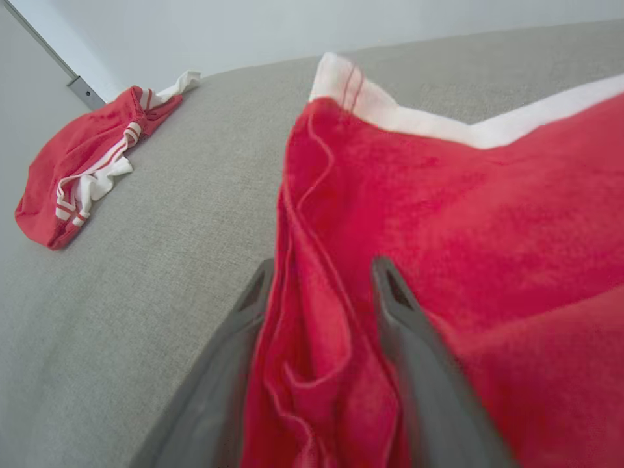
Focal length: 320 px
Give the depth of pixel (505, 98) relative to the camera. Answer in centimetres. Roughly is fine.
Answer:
18 centimetres.
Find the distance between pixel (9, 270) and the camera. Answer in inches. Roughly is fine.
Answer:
15 inches.
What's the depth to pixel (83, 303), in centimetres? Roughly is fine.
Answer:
25 centimetres.
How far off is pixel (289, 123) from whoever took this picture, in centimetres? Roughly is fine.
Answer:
26 centimetres.
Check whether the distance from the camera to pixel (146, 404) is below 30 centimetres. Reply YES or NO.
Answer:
YES.
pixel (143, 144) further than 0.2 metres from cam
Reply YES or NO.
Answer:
YES.
